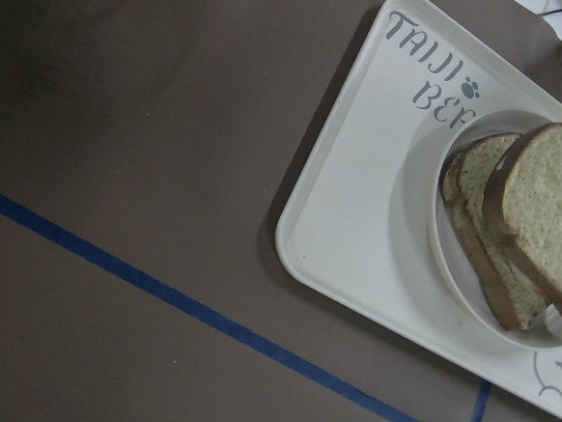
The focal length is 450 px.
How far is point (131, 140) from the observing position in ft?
0.961

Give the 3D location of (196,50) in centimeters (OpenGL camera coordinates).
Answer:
(-6.0, 11.4, -31.9)

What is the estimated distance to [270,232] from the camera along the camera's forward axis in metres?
0.316

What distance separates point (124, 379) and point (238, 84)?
0.694 ft

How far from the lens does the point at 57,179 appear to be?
273 millimetres

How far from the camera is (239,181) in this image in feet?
1.030

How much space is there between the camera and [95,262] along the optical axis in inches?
10.73

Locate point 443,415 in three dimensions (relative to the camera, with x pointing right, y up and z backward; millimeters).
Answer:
(123, -155, -339)

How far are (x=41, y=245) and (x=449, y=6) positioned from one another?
38.8 cm

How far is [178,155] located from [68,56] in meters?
0.093

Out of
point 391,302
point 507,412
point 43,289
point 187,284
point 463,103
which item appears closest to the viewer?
point 43,289

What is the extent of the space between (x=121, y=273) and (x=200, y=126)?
0.367 ft

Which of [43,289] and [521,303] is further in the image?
[521,303]

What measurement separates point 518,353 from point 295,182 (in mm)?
234

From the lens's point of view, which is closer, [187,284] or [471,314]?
[187,284]

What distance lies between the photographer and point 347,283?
0.327 m

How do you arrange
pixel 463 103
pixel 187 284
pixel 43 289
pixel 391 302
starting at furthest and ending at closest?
pixel 463 103
pixel 391 302
pixel 187 284
pixel 43 289

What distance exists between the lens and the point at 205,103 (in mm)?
315

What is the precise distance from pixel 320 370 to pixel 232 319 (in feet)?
0.238

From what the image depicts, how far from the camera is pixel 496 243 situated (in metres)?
0.346

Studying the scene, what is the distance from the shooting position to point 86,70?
0.952ft

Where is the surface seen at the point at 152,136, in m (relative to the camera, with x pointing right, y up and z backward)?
(-0.086, 0.049, -0.298)
